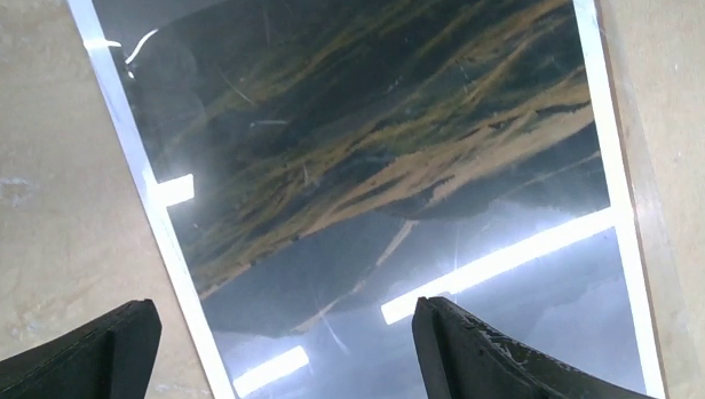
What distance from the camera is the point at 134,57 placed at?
278 mm

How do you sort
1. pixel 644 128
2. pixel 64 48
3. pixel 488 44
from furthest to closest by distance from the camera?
pixel 644 128, pixel 488 44, pixel 64 48

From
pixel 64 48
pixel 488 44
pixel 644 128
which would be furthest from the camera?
pixel 644 128

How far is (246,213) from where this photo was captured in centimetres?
29.9

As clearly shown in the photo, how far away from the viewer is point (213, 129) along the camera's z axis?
0.290m

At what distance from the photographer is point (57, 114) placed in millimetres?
275

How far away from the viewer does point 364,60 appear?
0.986 feet

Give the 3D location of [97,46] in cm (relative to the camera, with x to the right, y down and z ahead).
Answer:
(-14.6, -8.8, 27.5)

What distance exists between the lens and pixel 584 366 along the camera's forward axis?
351 millimetres

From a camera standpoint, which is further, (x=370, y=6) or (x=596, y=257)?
(x=596, y=257)

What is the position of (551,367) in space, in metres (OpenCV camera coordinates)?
(0.036, 0.031, 0.092)

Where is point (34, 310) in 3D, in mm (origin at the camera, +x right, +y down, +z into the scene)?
(-197, 68, 285)

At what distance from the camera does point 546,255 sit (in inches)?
13.25

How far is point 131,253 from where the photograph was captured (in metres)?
0.291

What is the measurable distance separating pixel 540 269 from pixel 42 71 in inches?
13.10

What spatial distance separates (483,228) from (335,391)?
145mm

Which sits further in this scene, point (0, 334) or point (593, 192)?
point (593, 192)

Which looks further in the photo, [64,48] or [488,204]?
[488,204]

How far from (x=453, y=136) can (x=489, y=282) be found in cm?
10.0

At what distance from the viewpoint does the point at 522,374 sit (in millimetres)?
87

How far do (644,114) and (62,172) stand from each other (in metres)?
0.369

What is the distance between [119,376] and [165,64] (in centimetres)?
21.6

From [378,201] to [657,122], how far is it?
0.193m
